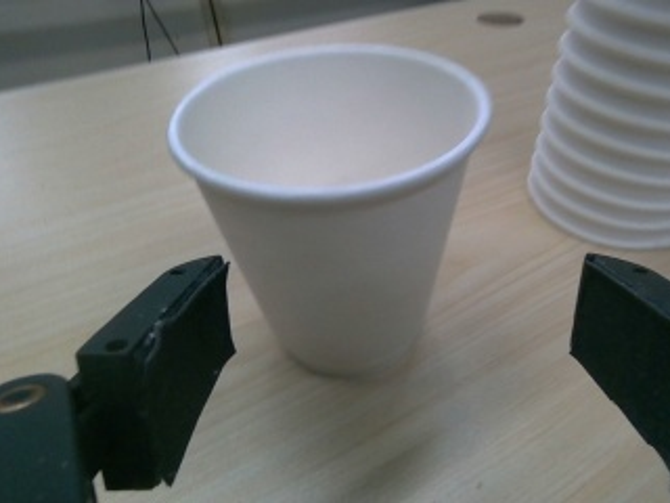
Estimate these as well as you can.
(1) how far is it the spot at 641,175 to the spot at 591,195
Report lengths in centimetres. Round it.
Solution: 2 centimetres
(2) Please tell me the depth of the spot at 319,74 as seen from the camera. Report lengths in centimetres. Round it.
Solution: 16 centimetres
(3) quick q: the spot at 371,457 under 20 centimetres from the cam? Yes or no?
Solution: Yes
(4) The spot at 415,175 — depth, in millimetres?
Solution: 98 millimetres
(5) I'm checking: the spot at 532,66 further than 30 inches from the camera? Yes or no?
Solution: No
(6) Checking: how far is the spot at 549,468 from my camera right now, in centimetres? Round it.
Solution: 14 centimetres
